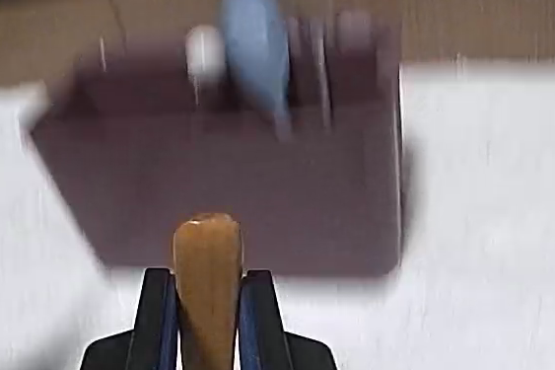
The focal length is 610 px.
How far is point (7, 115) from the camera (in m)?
0.562
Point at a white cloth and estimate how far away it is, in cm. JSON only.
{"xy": [518, 316], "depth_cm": 25.3}
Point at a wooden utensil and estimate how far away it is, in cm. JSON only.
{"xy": [211, 284], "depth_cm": 11.1}
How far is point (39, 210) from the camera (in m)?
0.429
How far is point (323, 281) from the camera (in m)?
0.305
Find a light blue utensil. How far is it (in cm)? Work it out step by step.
Pixel: (249, 13)
Edge pixels: (226, 62), (289, 52)
Apparent span = √((289 - 226)² + (62 - 52)²) = 64 px
True span ≈ 3.2 cm
Depth = focal length × true span / apparent span = 610 × 3.2 / 64 = 30.5 cm
